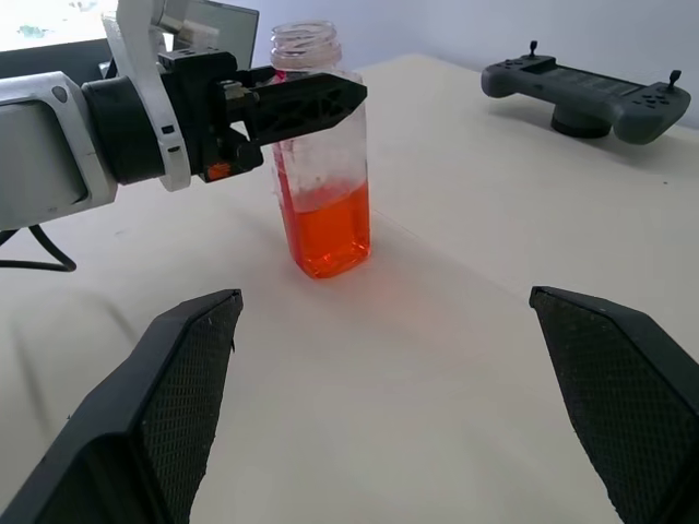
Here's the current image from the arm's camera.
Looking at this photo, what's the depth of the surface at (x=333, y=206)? 28.8 centimetres
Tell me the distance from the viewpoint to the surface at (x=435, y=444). 20.7 centimetres
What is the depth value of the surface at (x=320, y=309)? 28.2 centimetres
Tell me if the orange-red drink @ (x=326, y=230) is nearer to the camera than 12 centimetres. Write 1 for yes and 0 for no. 0
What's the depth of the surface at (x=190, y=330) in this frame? 7.4 centimetres
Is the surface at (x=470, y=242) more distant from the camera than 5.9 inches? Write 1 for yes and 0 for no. 1
